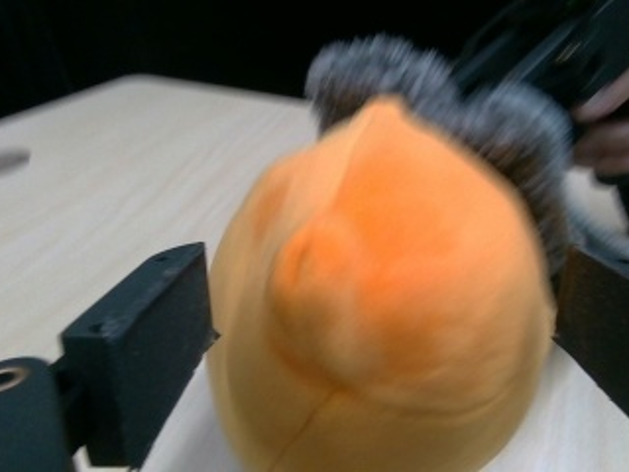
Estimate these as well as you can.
When the spot at (164,52) and the spot at (22,451) are compared by distance to the camera, the closer is the spot at (22,451).
A straight line from the spot at (22,451) to the spot at (337,309) would be 5.9cm long.
The depth of the spot at (606,343) is 7.7cm.
Out of the spot at (97,195) and the spot at (337,309), closest to the camera is the spot at (337,309).
